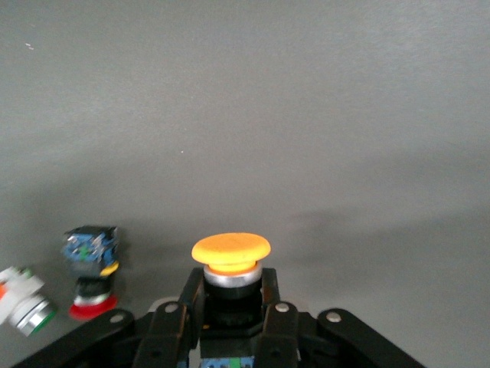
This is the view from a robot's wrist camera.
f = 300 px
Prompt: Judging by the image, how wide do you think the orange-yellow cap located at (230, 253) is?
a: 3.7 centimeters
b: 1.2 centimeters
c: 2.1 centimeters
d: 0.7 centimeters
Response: a

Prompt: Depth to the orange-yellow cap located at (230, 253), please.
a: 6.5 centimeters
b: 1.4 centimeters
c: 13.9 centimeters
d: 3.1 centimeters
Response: c

